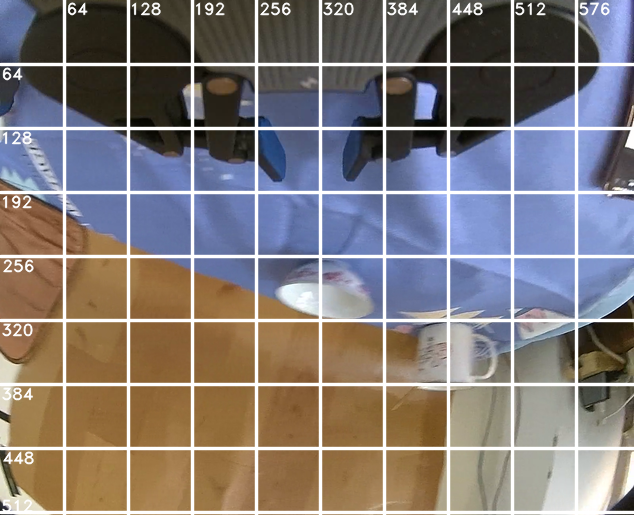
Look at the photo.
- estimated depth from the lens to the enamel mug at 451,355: 33 centimeters.
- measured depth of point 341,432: 39 centimeters.
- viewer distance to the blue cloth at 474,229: 19 centimeters.
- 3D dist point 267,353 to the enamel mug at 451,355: 27 centimeters.
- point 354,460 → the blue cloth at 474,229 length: 39 centimeters.
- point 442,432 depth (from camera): 41 centimeters.
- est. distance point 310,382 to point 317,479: 16 centimeters.
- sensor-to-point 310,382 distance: 43 centimeters.
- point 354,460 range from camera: 37 centimeters.
